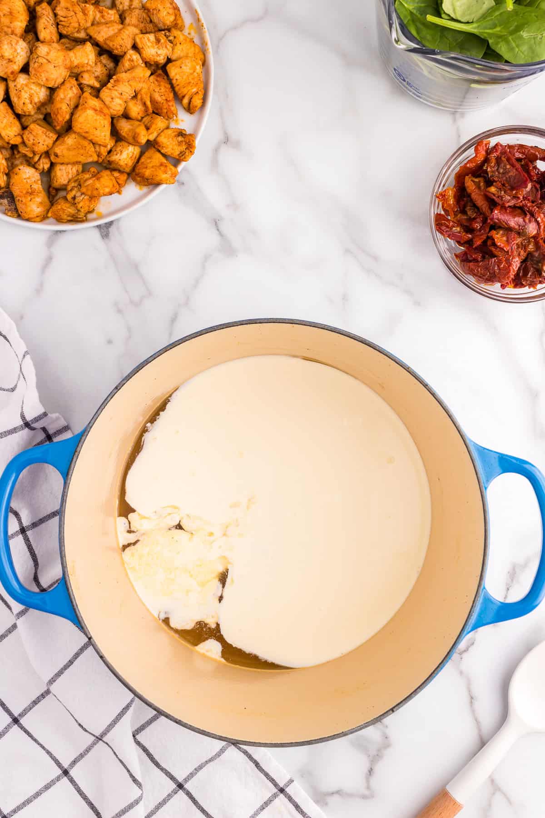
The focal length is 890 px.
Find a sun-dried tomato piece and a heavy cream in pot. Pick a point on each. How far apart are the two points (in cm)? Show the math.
Sun-dried tomato piece: pixel (515, 220), depth ≈ 57.9 cm
Heavy cream in pot: pixel (278, 510), depth ≈ 63.4 cm
Offset across the image ≈ 24.7 cm
Depth offset = 63.4 − 57.9 = 5.5 cm
Total distance = √(offset across the image² + depth offset²) = √(24.7² + 5.5²) = 25.3 cm
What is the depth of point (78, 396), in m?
0.626
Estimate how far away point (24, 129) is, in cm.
58.3
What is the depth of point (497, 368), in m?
0.634
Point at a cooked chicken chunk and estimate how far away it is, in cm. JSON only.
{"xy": [188, 82], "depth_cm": 58.7}
